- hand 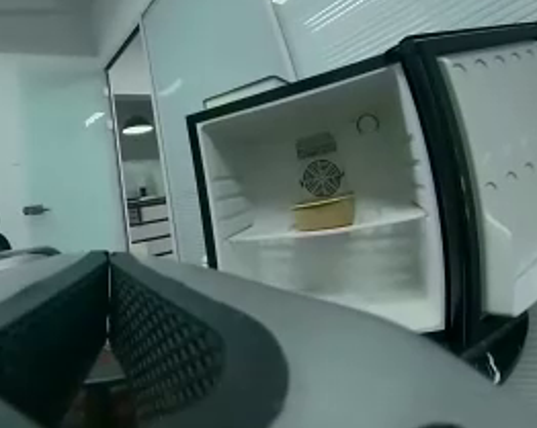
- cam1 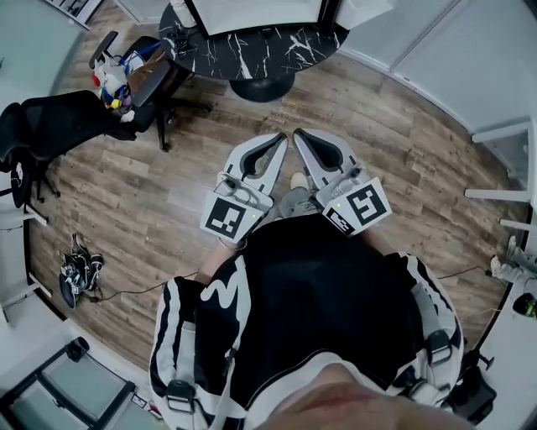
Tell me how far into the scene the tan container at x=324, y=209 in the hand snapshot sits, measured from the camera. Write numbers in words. Sixty centimetres
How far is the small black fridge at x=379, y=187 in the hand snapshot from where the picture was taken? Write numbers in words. Seventy-three centimetres
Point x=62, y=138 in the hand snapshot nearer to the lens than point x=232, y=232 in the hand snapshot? No
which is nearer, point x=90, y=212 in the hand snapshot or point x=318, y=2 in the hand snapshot Point x=318, y=2 in the hand snapshot
